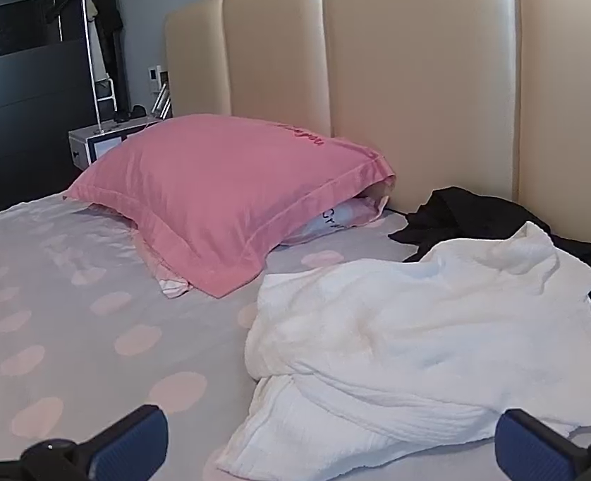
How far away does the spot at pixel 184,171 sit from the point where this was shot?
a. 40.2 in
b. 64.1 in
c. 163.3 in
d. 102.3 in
a. 40.2 in
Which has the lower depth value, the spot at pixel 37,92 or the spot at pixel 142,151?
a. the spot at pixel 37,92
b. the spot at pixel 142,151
b. the spot at pixel 142,151
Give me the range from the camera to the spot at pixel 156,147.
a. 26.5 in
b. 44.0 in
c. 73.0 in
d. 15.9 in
b. 44.0 in
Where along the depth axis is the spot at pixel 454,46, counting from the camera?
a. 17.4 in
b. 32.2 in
b. 32.2 in
